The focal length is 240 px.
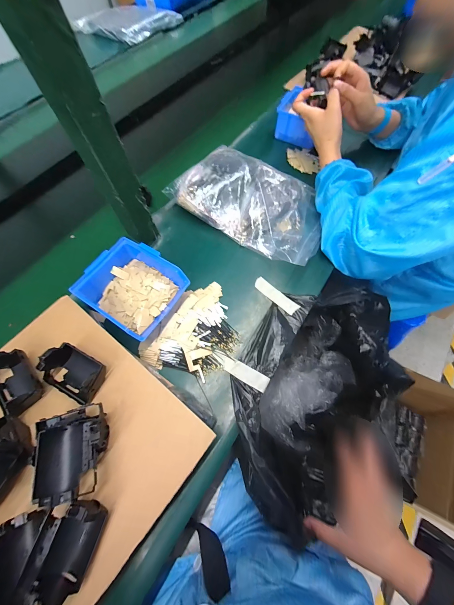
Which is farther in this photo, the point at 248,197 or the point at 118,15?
the point at 118,15

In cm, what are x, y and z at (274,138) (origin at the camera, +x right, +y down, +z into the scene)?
(11.8, -40.4, 58.1)

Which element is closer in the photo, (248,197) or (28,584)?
(28,584)

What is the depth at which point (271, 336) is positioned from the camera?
0.380m

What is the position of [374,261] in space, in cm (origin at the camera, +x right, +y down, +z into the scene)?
(23.8, -6.6, 38.1)

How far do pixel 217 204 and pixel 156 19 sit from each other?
88.5 centimetres

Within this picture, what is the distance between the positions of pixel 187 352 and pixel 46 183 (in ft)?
1.719

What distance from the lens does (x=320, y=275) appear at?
430mm

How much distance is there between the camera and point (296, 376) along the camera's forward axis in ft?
1.985

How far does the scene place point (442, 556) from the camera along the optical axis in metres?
0.268

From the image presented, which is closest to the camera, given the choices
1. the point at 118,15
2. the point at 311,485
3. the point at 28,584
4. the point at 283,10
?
the point at 28,584

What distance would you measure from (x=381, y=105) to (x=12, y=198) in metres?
0.813

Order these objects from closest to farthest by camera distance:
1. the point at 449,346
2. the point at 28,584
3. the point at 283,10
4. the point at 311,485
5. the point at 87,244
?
the point at 28,584 → the point at 311,485 → the point at 87,244 → the point at 283,10 → the point at 449,346

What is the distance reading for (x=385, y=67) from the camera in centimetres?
65.8

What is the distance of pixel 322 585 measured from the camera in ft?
0.942

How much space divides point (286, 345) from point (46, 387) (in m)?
0.332

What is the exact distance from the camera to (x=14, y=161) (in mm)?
614

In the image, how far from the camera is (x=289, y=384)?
591mm

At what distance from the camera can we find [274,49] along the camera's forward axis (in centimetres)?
77.2

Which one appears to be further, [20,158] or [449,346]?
[449,346]

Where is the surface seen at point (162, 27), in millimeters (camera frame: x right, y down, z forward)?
(-227, -962, 822)

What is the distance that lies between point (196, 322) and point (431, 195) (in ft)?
1.201

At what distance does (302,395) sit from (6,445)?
521 millimetres
